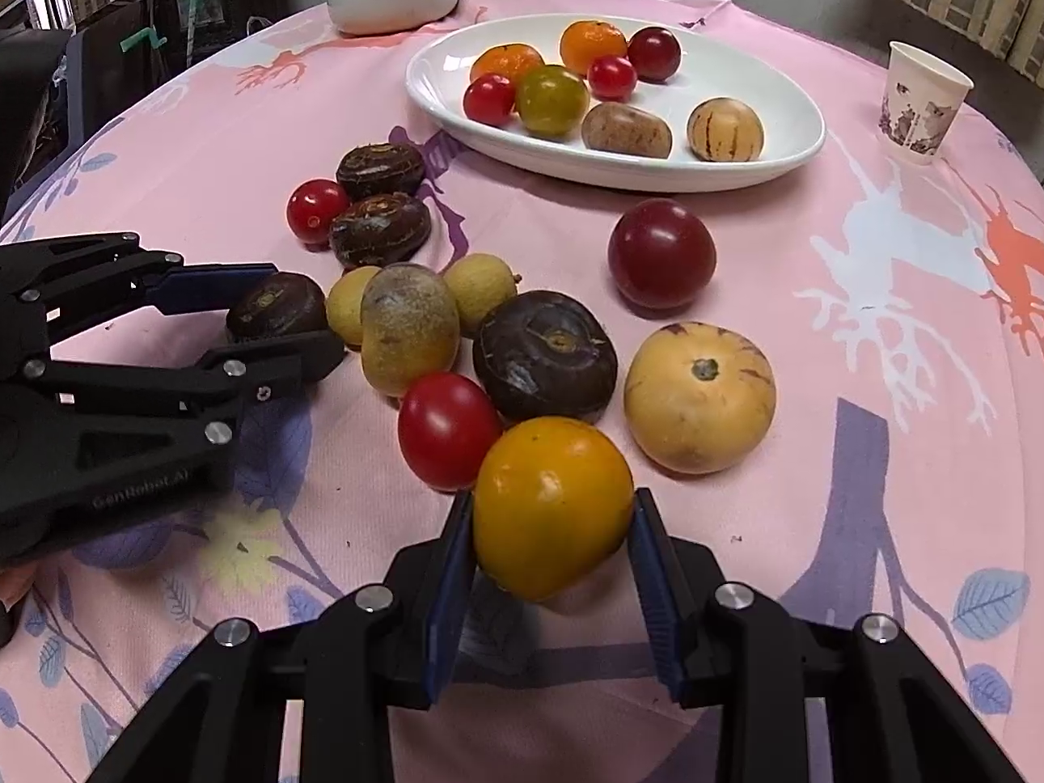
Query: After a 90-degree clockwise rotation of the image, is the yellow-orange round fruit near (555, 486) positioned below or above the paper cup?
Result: above
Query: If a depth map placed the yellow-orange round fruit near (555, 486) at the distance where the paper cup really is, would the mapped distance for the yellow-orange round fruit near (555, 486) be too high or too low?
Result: too high
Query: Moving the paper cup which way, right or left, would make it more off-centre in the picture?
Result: right
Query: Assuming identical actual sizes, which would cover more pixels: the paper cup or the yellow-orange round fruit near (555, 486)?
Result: the yellow-orange round fruit
